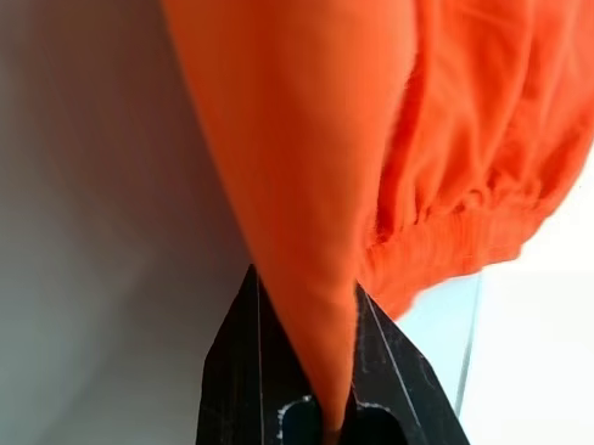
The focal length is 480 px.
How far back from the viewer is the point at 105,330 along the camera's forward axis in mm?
79

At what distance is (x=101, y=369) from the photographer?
0.264ft

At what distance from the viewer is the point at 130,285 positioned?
0.263ft

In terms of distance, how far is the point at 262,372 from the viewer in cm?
6.1

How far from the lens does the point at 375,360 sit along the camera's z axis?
0.06 metres

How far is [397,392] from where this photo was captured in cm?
6.1

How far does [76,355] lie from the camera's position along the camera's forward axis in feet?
0.26

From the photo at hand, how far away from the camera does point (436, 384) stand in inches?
2.54

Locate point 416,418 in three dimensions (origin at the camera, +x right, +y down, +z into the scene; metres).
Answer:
(0.015, 0.024, 0.059)

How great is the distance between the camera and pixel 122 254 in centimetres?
7.8

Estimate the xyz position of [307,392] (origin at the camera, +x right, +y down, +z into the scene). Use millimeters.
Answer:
(1, 21, 59)

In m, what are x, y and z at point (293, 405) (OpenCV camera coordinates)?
(0.000, 0.022, 0.058)
